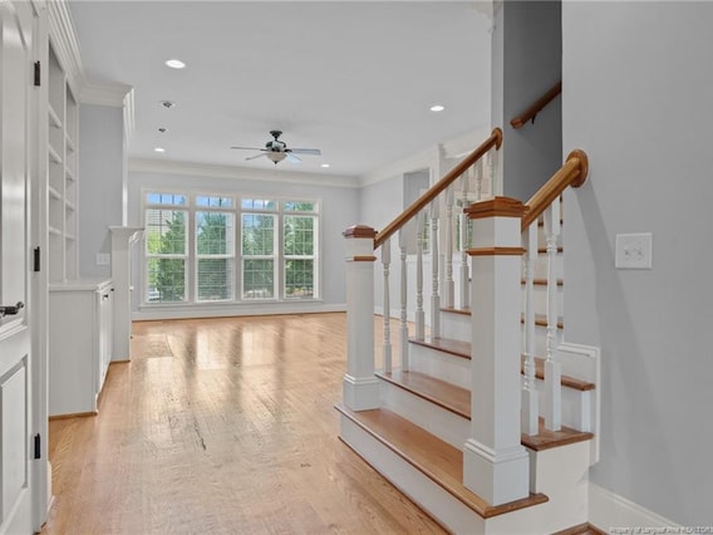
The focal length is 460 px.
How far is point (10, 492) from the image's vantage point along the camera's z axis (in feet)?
4.87

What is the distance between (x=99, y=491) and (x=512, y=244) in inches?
82.4

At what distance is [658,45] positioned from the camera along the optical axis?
1676 millimetres

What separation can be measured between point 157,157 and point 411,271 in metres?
4.76

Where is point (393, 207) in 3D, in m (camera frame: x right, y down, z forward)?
(0.67, -1.09, 8.42)

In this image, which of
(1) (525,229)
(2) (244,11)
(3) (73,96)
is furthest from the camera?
(3) (73,96)

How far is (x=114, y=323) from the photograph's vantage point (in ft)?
15.1

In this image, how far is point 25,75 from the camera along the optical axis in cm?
165

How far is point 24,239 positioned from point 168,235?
6.92 meters

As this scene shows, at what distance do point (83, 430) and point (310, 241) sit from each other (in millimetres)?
6778

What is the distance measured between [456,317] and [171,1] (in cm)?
286

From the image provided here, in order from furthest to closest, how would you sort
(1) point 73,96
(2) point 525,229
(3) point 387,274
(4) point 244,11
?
1. (1) point 73,96
2. (4) point 244,11
3. (3) point 387,274
4. (2) point 525,229

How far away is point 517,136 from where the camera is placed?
124 inches

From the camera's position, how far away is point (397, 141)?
674 centimetres

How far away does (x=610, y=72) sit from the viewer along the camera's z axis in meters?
1.84

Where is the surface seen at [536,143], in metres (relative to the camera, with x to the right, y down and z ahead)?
(1.24, -0.85, 3.21)

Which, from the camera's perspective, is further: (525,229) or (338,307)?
(338,307)

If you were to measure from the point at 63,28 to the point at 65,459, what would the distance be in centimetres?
297

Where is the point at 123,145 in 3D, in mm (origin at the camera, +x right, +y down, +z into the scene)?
(-2439, -1281, 4732)

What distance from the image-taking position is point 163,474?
2234 millimetres

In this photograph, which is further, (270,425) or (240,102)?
(240,102)

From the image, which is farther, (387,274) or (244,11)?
(244,11)

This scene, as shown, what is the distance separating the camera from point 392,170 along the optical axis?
8.28m
